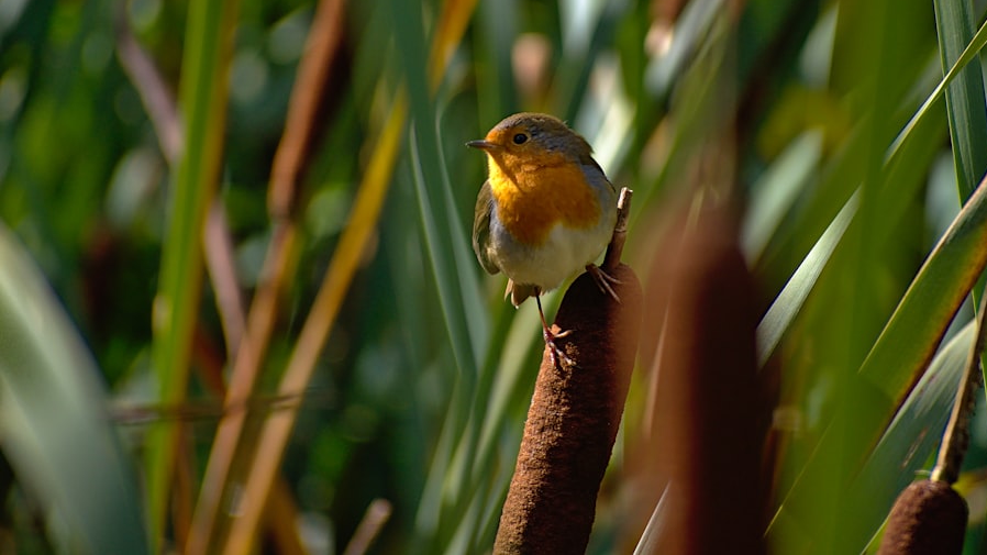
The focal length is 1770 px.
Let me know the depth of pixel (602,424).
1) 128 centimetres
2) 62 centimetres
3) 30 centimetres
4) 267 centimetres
2
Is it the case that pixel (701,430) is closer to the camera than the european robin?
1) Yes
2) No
1
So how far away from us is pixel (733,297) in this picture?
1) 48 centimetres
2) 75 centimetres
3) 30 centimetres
1
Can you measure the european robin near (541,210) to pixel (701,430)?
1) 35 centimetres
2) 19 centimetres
1
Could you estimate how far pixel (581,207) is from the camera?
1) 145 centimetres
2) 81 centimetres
2
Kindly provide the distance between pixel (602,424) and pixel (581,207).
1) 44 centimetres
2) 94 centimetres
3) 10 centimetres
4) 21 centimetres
4
